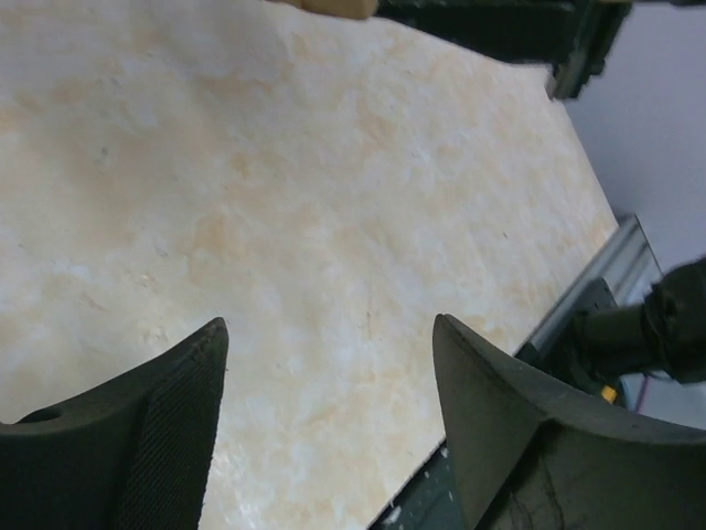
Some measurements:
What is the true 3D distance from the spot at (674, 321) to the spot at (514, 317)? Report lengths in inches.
5in
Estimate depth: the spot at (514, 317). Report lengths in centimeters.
41cm
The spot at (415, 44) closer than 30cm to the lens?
no
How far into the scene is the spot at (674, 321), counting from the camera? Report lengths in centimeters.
37cm
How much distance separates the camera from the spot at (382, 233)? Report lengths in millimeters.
327mm
